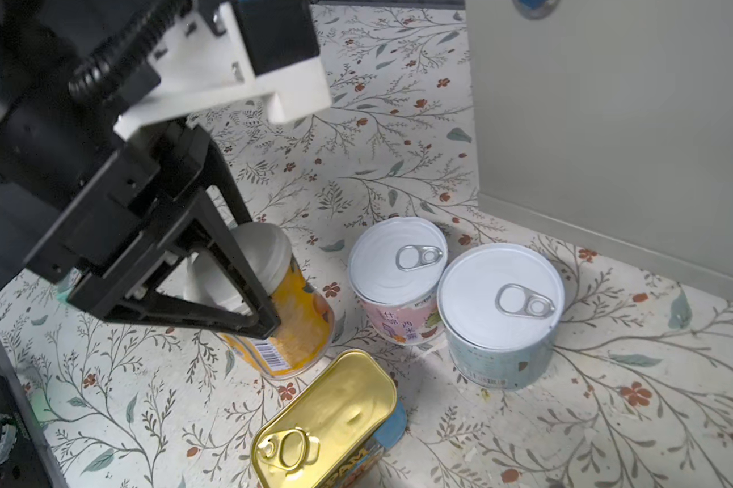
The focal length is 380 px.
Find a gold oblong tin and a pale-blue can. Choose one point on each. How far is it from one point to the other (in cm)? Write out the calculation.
Gold oblong tin: pixel (323, 429), depth ≈ 24.3 cm
Pale-blue can: pixel (500, 317), depth ≈ 23.2 cm
Offset across the image ≈ 12.8 cm
Depth offset = 24.3 − 23.2 = 1.1 cm
Total distance = √(offset across the image² + depth offset²) = √(12.8² + 1.1²) = 12.8 cm
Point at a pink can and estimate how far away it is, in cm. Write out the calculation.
Pixel: (396, 282)
Opposite edges: (348, 274), (437, 284)
Size in pixels = √((437 − 348)² + (284 − 274)²) = 90 px
Real size ≈ 6.7 cm
Depth = focal length × real size / size in pixels = 380 × 6.7 / 90 = 28.3 cm
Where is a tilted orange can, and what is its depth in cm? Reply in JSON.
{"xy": [294, 323], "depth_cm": 22.2}
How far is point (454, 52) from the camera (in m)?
0.493
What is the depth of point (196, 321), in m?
0.188
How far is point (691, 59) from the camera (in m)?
0.175
